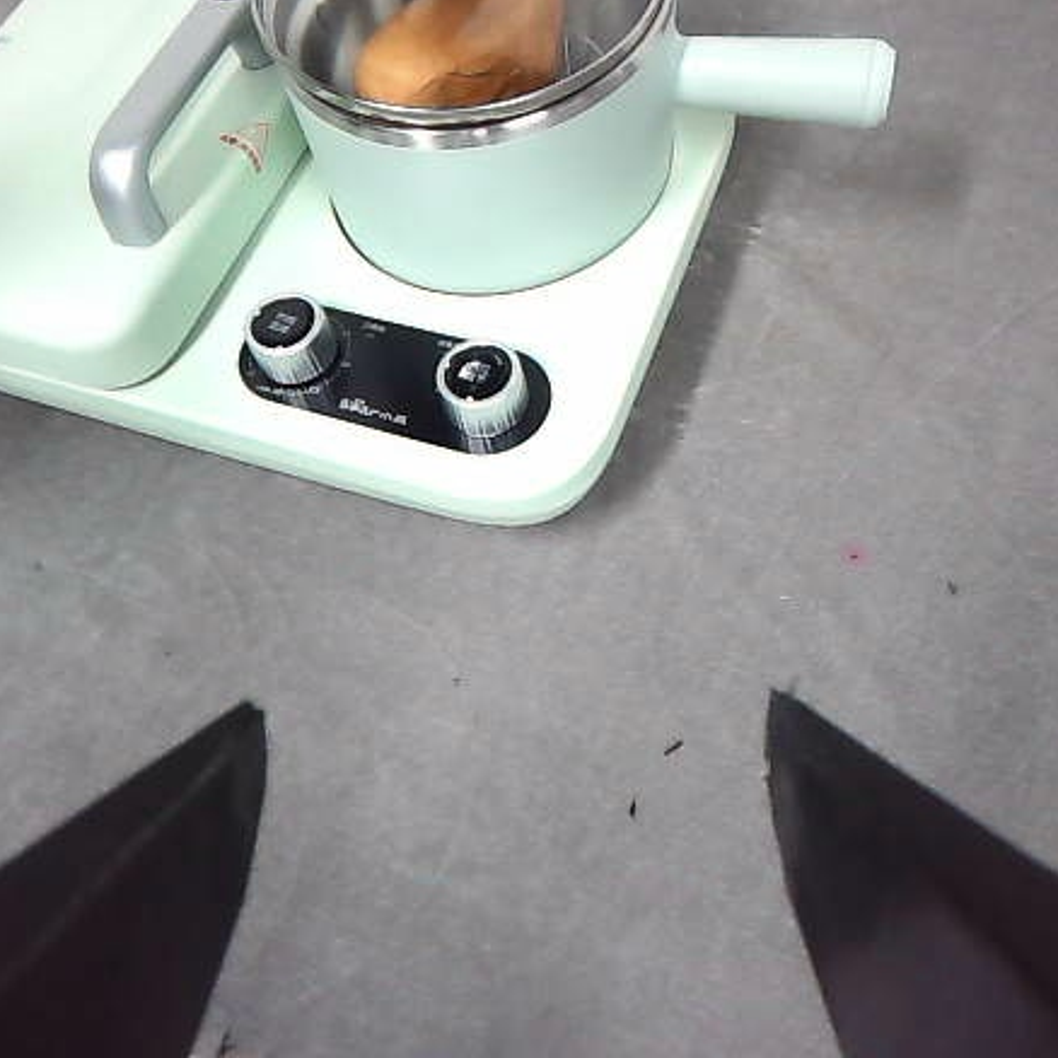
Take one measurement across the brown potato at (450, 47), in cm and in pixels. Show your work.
Physical size ≈ 8.7 cm
Edges: (353, 80), (564, 10)
Size in pixels = sqrt((564 - 353)^2 + (80 - 10)^2) = 222 px
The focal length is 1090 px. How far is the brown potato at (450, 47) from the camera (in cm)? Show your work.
Distance from the camera = focal length * physical size / size in pixels = 1090 * 8.7 / 222 = 42.7 cm
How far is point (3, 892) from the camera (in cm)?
8.2
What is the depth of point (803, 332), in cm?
48.7
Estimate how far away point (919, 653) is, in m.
0.406
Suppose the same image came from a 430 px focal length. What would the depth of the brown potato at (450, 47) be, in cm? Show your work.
Distance from the camera = focal length * physical size / size in pixels = 430 * 8.7 / 222 = 16.9 cm
